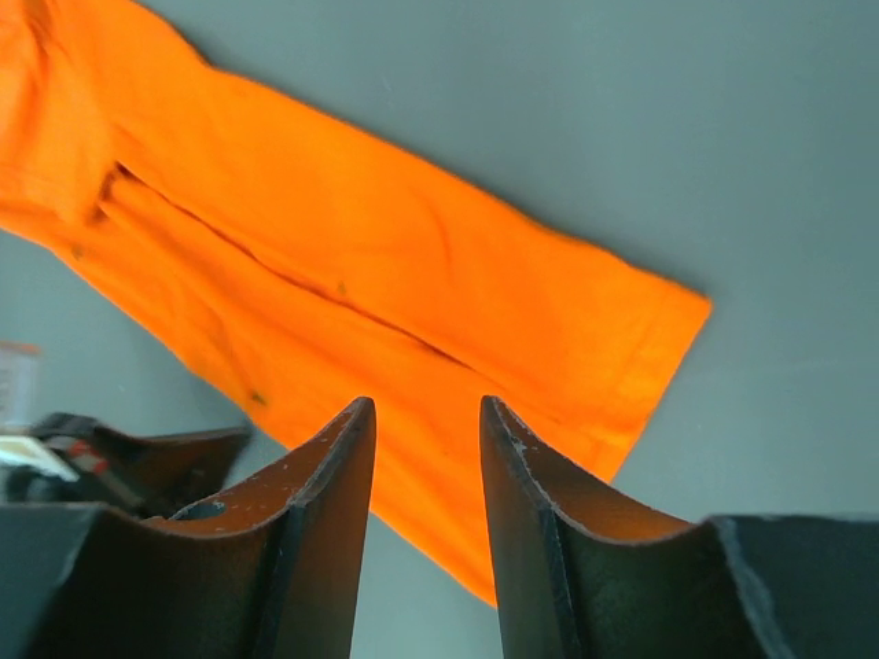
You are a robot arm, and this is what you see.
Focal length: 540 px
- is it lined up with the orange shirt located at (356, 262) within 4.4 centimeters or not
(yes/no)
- no
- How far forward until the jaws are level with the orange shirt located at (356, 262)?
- 159 millimeters
